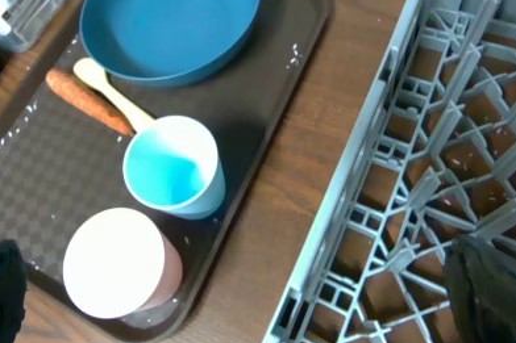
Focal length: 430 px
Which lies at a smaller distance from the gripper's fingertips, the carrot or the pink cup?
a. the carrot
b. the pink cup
b
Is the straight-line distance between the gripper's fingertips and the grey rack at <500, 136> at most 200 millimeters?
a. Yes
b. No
b
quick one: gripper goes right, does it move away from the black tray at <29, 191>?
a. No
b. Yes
b
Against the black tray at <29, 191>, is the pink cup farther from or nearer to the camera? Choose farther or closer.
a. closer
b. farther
a
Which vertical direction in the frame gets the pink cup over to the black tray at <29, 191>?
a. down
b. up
b
